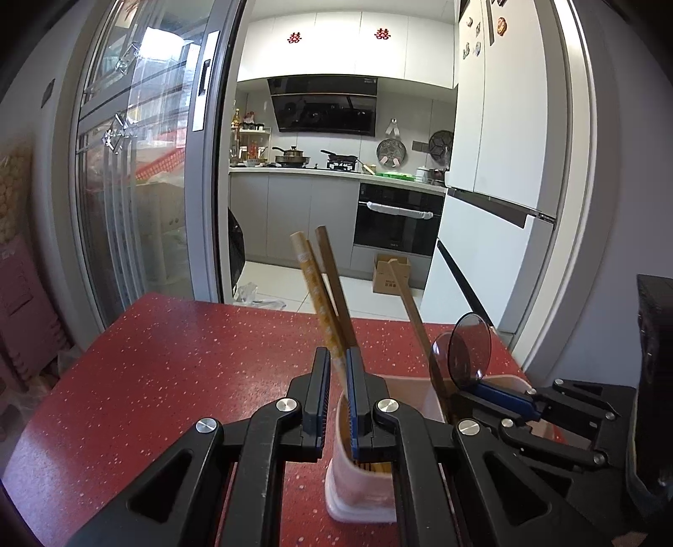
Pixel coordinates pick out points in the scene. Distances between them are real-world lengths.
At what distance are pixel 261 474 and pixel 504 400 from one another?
6.00 inches

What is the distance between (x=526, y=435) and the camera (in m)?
0.09

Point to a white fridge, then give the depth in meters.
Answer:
(504,189), 0.535 meters

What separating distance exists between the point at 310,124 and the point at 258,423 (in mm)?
2416

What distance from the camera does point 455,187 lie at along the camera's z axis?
3.357 feet

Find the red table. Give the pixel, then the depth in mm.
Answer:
(168, 357), 319 mm

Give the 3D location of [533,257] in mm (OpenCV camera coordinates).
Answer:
(401, -62, 424)

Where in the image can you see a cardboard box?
(387, 276)

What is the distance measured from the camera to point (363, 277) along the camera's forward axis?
1.97 meters

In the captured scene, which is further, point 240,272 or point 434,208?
point 434,208

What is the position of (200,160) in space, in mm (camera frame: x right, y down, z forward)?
(-252, -230, 379)

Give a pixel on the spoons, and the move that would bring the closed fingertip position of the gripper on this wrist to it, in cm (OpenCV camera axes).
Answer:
(467, 351), offset (8.3, 0.7, 2.0)

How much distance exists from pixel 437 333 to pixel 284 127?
2271mm

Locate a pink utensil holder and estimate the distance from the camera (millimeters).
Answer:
(420, 389), 168 millimeters

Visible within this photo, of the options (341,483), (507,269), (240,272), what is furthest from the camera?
(240,272)

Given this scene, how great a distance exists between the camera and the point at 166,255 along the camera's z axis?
59.7 cm

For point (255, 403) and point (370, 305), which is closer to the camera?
point (255, 403)

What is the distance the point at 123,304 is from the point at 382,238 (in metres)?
1.61

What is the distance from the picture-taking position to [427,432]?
6.2 centimetres

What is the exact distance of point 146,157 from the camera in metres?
0.43

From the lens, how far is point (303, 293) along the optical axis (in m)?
1.72

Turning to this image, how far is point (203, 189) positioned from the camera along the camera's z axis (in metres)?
0.40

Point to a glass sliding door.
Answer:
[138,189]
